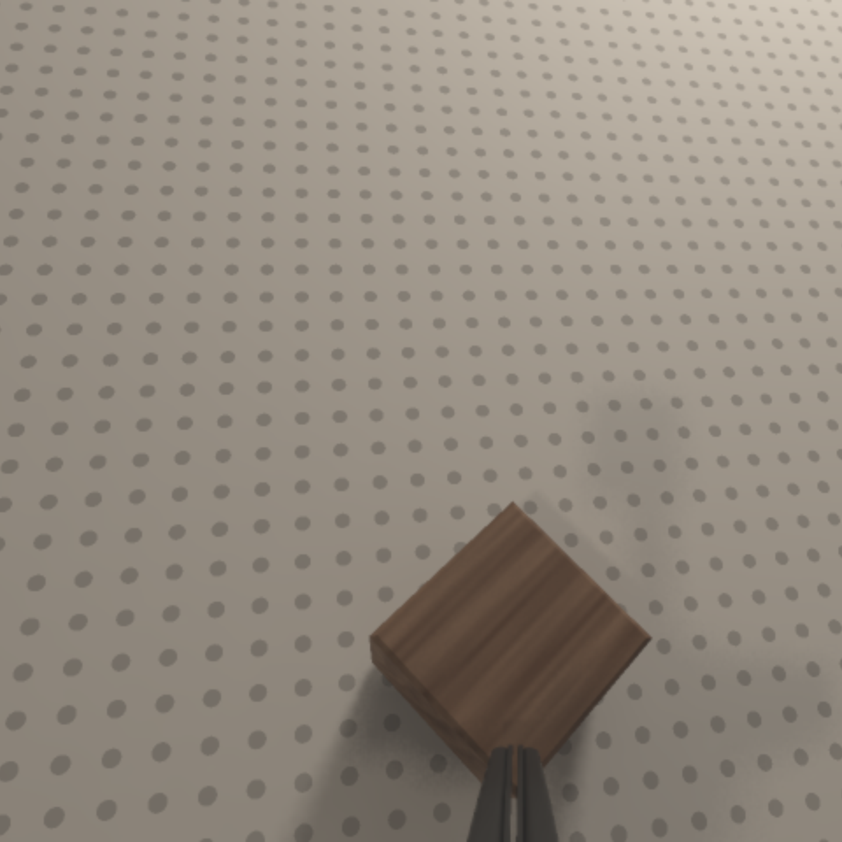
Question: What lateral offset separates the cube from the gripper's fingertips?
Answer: 0.2 cm left, approximately.

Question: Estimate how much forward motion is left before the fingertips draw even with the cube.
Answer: 2.2 cm more.

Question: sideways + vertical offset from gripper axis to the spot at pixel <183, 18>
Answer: Approximately 14.7 cm left and 24.3 cm up.

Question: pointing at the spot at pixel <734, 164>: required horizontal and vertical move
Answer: Approximately 9.9 cm right and 18.6 cm up.

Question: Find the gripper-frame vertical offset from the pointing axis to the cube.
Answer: Offset is 1.7 cm up.

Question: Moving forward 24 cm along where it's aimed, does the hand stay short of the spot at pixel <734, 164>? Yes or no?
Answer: no

